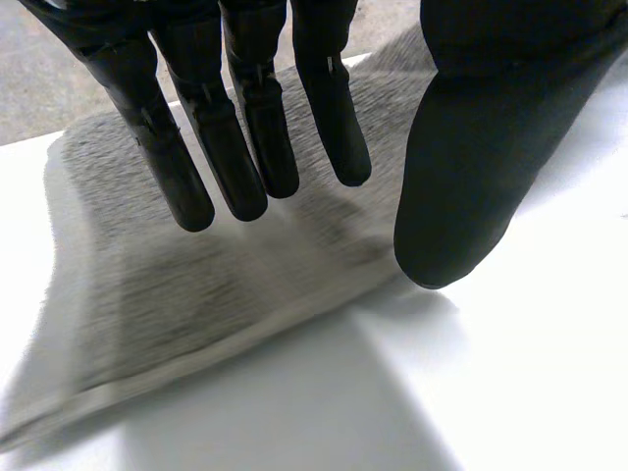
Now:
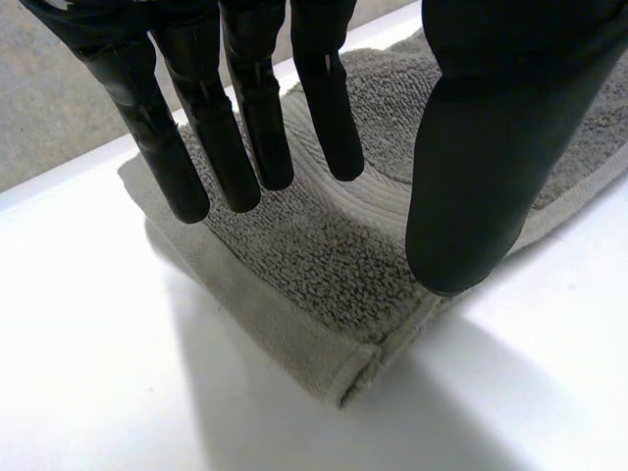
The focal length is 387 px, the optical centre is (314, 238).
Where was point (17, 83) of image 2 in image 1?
[29, 45]
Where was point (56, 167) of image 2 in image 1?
[52, 133]
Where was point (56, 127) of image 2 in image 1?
[60, 94]
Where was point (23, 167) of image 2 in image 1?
[19, 127]
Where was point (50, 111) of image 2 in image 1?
[57, 77]
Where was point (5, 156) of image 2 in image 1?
[4, 113]
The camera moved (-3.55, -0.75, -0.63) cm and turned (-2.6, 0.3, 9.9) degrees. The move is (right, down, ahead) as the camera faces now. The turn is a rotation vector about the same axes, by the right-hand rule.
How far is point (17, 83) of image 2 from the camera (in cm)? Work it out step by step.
Match in image 1: (29, 45)
Lens distortion: small
Corrected for the turn = (29, 45) rotated by (2.6, -0.3, -9.9) degrees = (-11, 76)
Shift in x = -11 - 17 = -28 px
Pixels from centre = -11 - 314 = -325 px
Depth = (focal length × move right - pixels from centre × move ahead) / shift = (387 × (-3.55) - (-325) × (-0.63)) / (-28) = (-1373.85 - 204.75) / (-28) = -1578.6 / (-28) = 56.4 cm
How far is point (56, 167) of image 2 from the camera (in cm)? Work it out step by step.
Match in image 1: (52, 133)
Lens distortion: small
Corrected for the turn = (52, 133) rotated by (2.6, -0.3, -9.9) degrees = (30, 161)
Shift in x = 30 - 56 = -26 px
Pixels from centre = 30 - 314 = -284 px
Depth = (focal length × move right - pixels from centre × move ahead) / shift = (387 × (-3.55) - (-284) × (-0.63)) / (-26) = (-1373.85 - 178.92) / (-26) = -1552.77 / (-26) = 59.7 cm
